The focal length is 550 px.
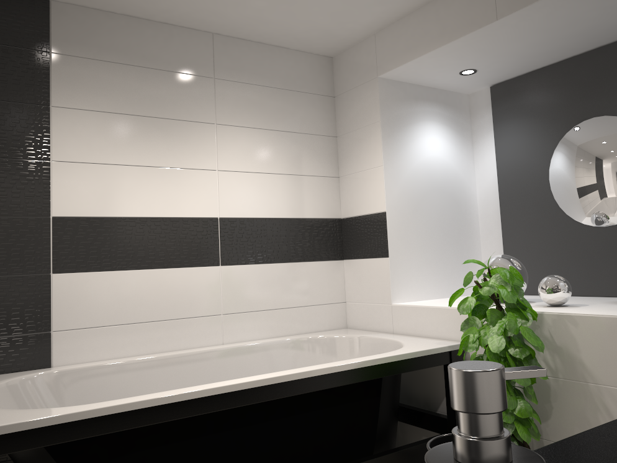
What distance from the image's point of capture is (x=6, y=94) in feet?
8.69

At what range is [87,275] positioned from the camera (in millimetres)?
2796

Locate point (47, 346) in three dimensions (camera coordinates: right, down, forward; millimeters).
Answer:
(-1257, 551, 2674)

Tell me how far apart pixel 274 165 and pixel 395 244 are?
0.90 metres

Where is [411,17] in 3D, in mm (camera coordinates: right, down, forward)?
(595, -1232, 3126)

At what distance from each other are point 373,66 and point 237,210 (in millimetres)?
1236

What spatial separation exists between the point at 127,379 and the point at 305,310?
1164mm

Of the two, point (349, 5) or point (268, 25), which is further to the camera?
point (268, 25)

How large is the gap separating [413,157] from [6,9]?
2387 mm

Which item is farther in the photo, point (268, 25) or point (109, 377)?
point (268, 25)

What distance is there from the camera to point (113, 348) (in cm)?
284

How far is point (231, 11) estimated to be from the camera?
302 cm

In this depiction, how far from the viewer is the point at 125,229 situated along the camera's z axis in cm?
292

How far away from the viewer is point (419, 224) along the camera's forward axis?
3481 millimetres

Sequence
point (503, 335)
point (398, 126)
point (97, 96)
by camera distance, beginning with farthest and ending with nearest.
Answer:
point (398, 126) → point (97, 96) → point (503, 335)

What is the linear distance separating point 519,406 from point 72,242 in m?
2.20

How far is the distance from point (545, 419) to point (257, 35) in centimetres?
261

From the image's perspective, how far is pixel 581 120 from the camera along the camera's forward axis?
3144 millimetres

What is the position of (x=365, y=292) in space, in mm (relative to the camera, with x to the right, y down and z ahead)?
(364, 387, 3501)

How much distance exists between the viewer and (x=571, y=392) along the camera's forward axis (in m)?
2.36

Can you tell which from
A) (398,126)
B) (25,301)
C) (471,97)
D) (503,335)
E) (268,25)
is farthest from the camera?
(471,97)

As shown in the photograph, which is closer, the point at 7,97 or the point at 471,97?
the point at 7,97

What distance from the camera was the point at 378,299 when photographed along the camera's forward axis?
3403 mm
